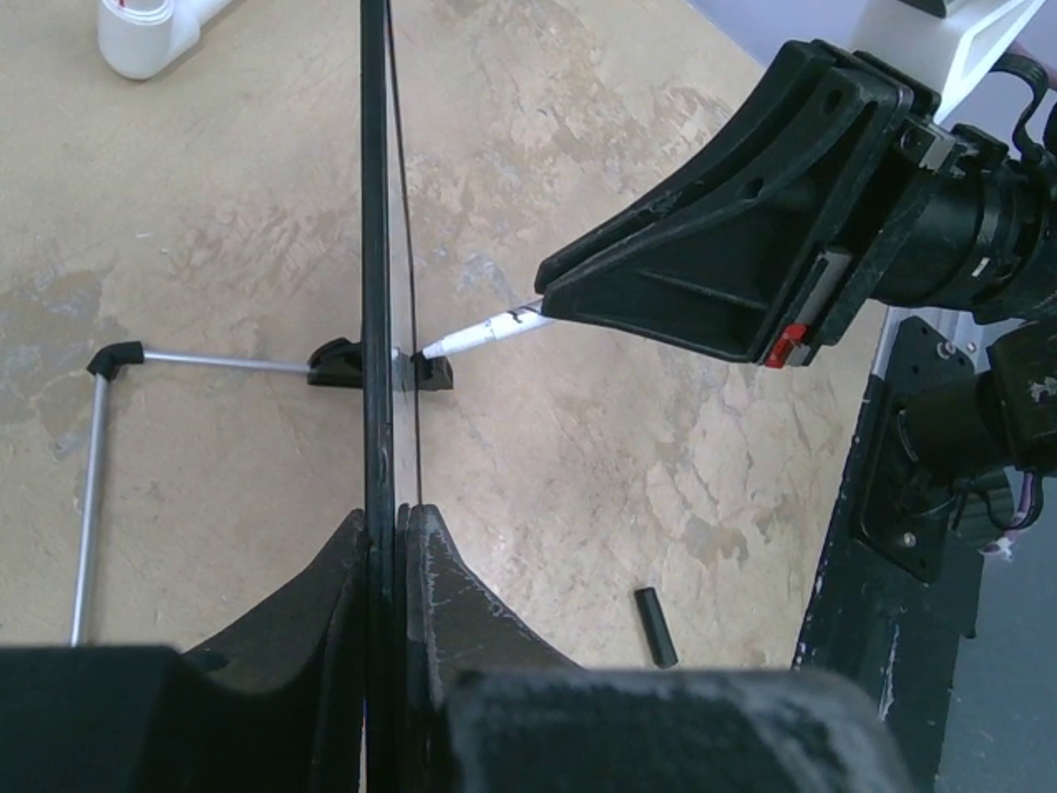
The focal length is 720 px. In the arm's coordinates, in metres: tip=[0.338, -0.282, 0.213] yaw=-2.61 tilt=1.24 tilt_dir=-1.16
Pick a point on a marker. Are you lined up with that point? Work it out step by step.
Marker: at (525, 319)
Spot straight below the gripper: (274, 604)
Offset right in the picture ~ 0.073 m
Offset up in the picture ~ 0.100 m
Picture right, in the arm's axes = (cos(yaw), sin(yaw)) = (cos(-2.61), sin(-2.61)) = (-0.862, -0.507)
Picture up, in the arm's axes = (-sin(yaw), cos(yaw)) = (0.507, -0.862)
Move = offset right * picture right + offset up * picture up = 0.073 * (-0.862, -0.507) + 0.100 * (0.507, -0.862) = (-0.012, -0.123) m
New position = tip + move = (0.338, -0.282) + (-0.012, -0.123) = (0.326, -0.405) m
Length of the move = sqrt((-0.012)**2 + (-0.123)**2) = 0.124 m
Lined up (within 0.02 m)? 0.124 >= 0.02, so no
